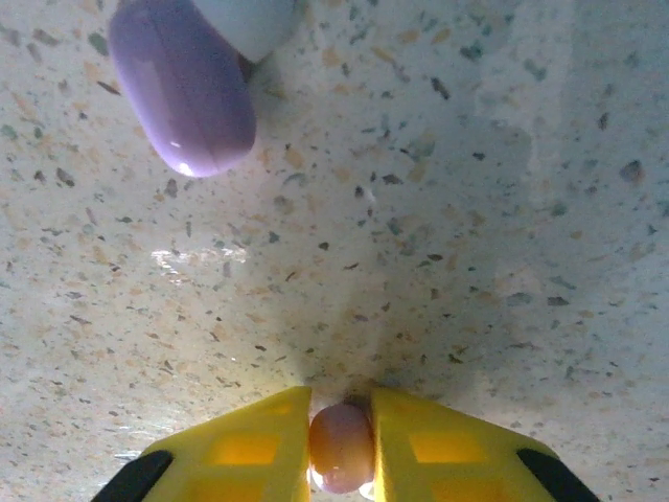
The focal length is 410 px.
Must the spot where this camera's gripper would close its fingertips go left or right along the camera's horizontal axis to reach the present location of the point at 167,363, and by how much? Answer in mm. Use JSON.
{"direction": "left", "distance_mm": 40}

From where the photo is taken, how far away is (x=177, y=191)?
68mm

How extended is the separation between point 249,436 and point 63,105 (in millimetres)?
61

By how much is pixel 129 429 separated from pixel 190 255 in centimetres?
6.6

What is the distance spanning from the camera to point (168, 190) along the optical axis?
0.068 metres

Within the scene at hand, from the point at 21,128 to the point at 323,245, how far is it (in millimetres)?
52

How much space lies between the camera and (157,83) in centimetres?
4.5

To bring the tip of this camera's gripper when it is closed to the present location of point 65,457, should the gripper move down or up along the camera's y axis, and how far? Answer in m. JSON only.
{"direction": "down", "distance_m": 0.027}

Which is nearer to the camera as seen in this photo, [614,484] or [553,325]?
[553,325]

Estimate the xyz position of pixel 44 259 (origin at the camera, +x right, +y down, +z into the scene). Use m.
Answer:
(-0.058, 0.001, 0.080)

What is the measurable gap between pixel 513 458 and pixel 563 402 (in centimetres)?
3.3

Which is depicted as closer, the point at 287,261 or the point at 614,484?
the point at 287,261

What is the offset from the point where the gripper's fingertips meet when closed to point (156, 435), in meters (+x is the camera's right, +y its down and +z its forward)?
(-0.051, 0.015, 0.018)

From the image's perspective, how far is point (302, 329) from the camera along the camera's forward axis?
8.2cm

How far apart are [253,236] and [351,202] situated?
0.019 metres

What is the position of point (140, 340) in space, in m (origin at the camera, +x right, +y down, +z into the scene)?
(-0.043, 0.019, 0.090)

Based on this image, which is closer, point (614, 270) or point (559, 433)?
point (614, 270)

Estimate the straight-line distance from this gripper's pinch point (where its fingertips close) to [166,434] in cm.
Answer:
5.2

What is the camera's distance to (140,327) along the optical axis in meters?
0.088

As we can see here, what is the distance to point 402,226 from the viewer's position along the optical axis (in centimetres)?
6.7

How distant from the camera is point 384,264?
0.071 metres

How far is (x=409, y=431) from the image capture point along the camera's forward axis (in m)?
0.069

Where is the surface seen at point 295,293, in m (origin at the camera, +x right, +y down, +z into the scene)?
(-0.008, 0.007, 0.077)

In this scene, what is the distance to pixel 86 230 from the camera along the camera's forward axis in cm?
7.5

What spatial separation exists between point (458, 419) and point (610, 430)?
4.3 cm
